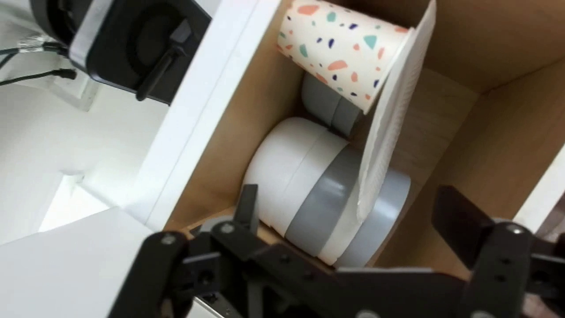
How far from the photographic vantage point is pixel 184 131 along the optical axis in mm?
312

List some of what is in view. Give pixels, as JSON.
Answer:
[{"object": "white plate", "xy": [395, 115]}]

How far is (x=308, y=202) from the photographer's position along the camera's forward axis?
1.415 feet

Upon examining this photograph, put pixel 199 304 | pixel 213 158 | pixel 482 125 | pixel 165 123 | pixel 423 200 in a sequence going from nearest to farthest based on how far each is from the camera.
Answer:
pixel 199 304 → pixel 165 123 → pixel 213 158 → pixel 482 125 → pixel 423 200

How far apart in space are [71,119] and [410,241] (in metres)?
0.761

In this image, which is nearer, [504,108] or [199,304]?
[199,304]

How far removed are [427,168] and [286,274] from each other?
1.769 feet

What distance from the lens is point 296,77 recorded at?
17.59 inches

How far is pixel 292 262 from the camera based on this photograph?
0.294ft

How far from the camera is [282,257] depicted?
91 millimetres

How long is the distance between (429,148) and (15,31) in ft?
2.560

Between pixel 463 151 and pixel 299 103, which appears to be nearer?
pixel 463 151

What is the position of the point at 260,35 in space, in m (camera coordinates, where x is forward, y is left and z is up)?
(0.295, 0.023, 0.114)

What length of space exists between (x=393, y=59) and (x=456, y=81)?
339 mm

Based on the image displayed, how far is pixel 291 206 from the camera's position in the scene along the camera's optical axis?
439mm

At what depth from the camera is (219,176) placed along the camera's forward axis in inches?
15.10

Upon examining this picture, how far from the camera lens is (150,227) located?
0.319 meters

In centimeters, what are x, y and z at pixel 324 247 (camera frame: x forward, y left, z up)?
(43.7, -5.2, -11.8)
